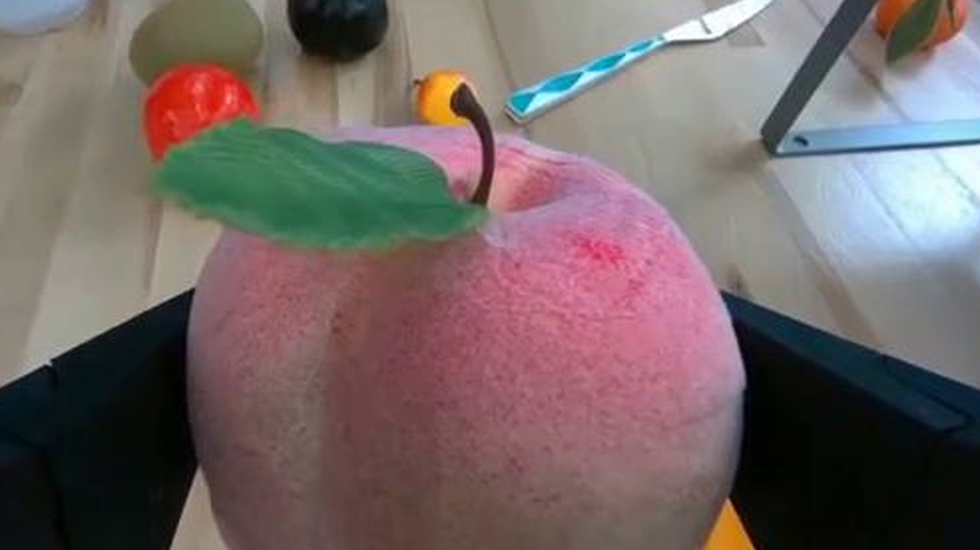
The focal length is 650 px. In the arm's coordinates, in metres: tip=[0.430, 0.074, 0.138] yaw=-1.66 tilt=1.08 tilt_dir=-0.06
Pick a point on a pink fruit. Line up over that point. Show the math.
Pink fruit: at (463, 349)
Spot straight below the gripper: (463, 315)
Error right in the picture ≈ -0.002 m
Error up in the picture ≈ -0.025 m
Picture right, in the arm's axes = (cos(yaw), sin(yaw)) = (cos(-1.66), sin(-1.66)) = (-0.089, -0.996)
Picture up, in the arm's axes = (-sin(yaw), cos(yaw)) = (0.996, -0.089)
Move = error right × picture right + error up × picture up = -0.002 × (-0.089, -0.996) + (-0.025) × (0.996, -0.089) = (-0.025, 0.004) m
Target = tip + move = (0.430, 0.074) + (-0.025, 0.004) = (0.405, 0.078) m
Length of the move = √((-0.025)² + 0.004²) = 0.025 m
Already lined up (within 0.02 m)? 0.025 ≥ 0.02, so no
